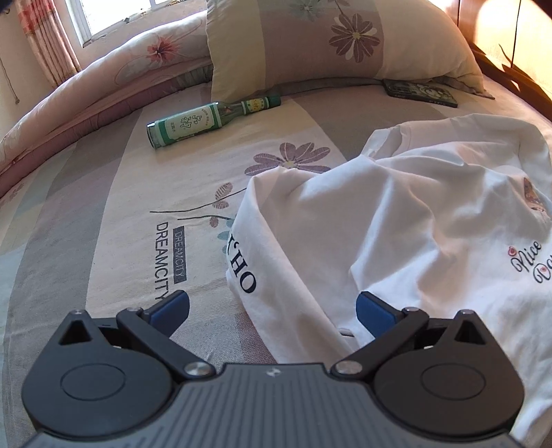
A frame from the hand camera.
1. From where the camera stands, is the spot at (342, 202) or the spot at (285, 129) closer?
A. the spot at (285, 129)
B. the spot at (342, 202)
B.
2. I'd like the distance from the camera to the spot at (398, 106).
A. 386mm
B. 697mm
A.
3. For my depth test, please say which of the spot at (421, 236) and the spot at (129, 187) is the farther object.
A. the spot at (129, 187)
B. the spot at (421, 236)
A.
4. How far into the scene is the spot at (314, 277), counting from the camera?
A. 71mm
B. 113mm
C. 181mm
C.
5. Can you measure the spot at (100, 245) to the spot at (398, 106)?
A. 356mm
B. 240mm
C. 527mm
C.
